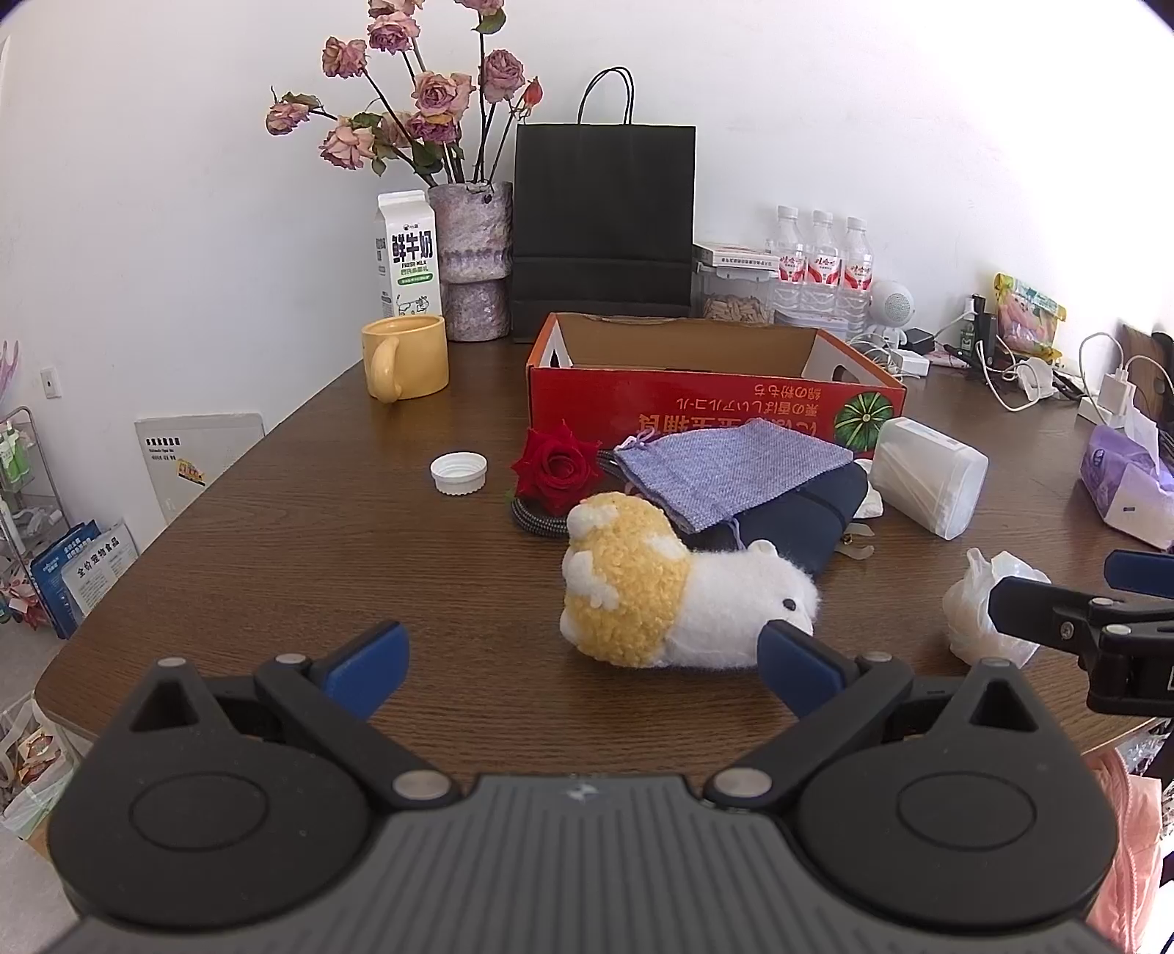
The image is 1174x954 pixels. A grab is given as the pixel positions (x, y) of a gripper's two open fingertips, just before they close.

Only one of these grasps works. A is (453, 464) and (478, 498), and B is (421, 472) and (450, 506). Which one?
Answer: A

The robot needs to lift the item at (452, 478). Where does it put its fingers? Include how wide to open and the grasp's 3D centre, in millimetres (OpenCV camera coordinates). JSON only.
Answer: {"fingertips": [[420, 486], [500, 476]], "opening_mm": 60, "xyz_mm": [-91, -7, 399]}

